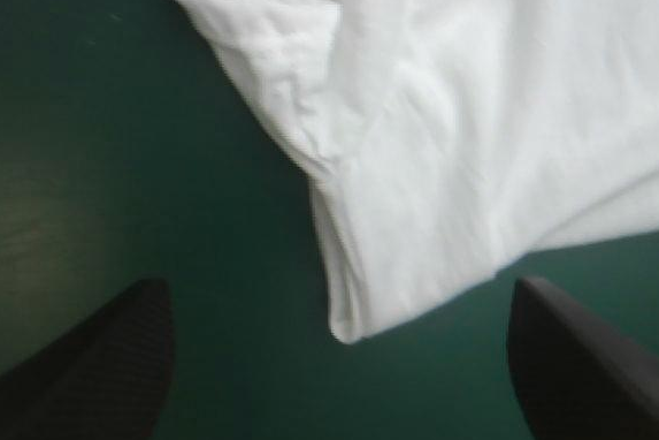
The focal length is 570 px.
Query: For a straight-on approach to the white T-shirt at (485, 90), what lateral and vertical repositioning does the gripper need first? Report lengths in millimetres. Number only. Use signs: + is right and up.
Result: (58, 21)
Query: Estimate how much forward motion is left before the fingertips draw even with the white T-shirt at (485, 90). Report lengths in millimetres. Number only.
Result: 122
